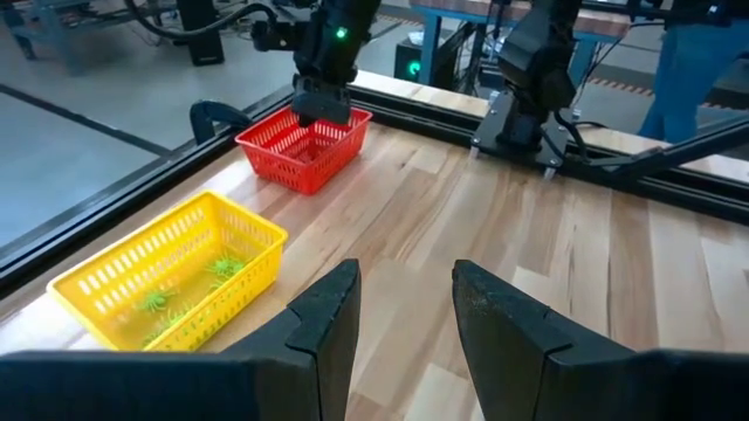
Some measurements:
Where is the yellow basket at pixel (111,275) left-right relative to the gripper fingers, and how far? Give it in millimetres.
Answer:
Left 237 mm
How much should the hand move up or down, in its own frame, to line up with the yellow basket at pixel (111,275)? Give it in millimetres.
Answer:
Down 104 mm
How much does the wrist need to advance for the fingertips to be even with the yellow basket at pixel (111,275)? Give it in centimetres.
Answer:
18.6 cm
